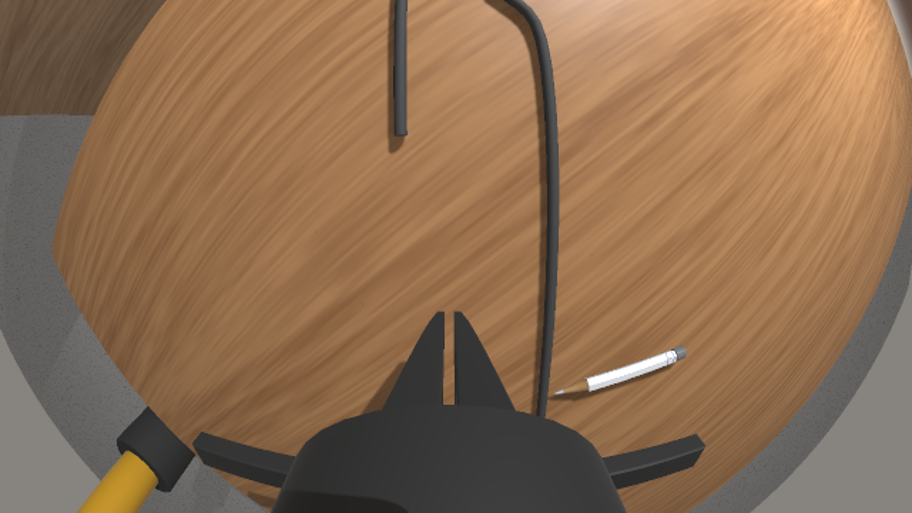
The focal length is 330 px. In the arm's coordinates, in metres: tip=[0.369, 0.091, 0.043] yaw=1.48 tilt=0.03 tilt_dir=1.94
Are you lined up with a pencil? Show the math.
Pencil: at (626, 371)
Where the gripper would land: (448, 296)
Error right in the picture ≈ 0.114 m
Error up in the picture ≈ -0.052 m
Picture right, in the arm's axes = (cos(yaw), sin(yaw)) = (cos(1.48), sin(1.48)) = (0.091, 0.996)
Picture up, in the arm's axes = (-sin(yaw), cos(yaw)) = (-0.996, 0.091)
Move = error right × picture right + error up × picture up = 0.114 × (0.091, 0.996) + (-0.052) × (-0.996, 0.091) = (0.062, 0.109) m
Goal = tip + move = (0.369, 0.091) + (0.062, 0.109) = (0.431, 0.200) m
Length of the move = √(0.062² + 0.109²) = 0.125 m
Lined up (within 0.02 m)? 0.125 ≥ 0.02, so no
